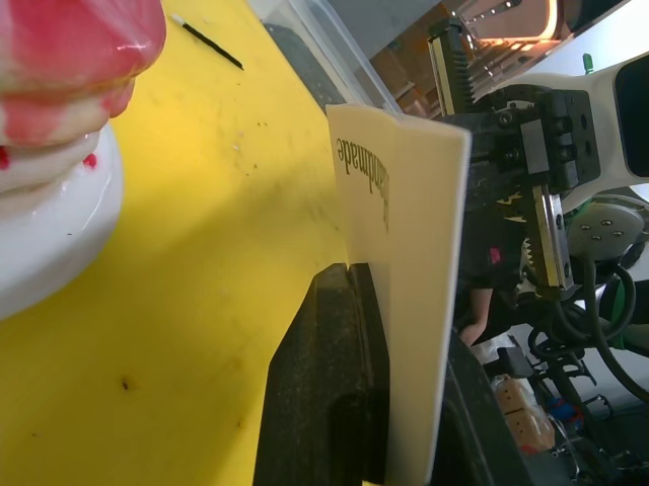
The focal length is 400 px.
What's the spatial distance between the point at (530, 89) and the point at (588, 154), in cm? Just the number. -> 3.3
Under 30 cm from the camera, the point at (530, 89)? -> Yes.
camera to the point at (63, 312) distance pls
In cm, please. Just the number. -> 11.0
